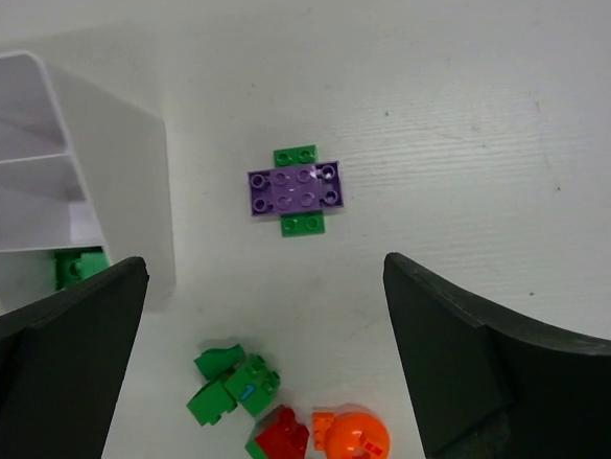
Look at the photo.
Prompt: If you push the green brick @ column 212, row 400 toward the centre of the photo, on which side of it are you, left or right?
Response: left

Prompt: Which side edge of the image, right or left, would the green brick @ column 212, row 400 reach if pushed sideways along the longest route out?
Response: right

